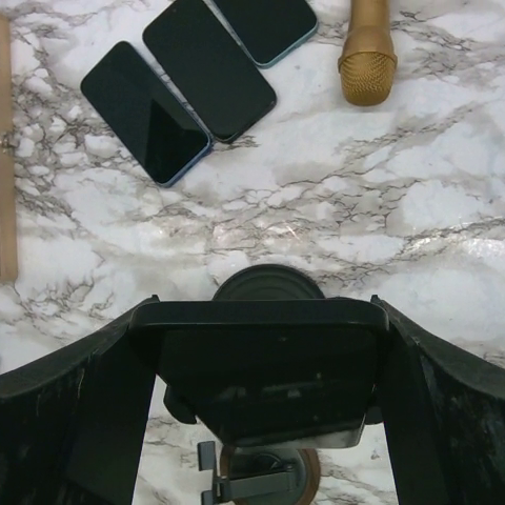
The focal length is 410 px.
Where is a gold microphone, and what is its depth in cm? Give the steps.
Location: (367, 52)
Endpoints: (342, 53), (394, 53)
Apparent size = 394 - 342 = 52 px
Real size: about 4.1 cm
Distance from the camera = focal length * real size / apparent size = 410 * 4.1 / 52 = 32.3 cm
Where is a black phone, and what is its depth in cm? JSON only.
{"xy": [209, 72], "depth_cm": 39.4}
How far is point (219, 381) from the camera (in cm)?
13.2
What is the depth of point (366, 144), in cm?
37.3
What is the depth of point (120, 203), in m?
0.416
